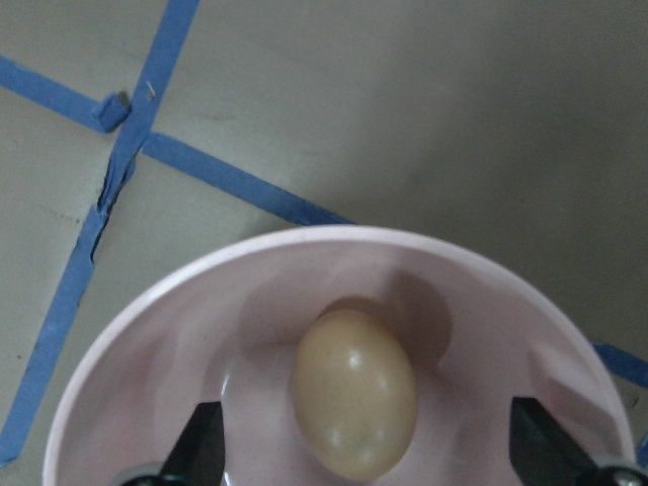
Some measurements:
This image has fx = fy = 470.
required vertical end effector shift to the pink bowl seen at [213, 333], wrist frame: 0.027 meters up
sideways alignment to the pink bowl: 0.051 meters left
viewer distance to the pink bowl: 0.161 meters
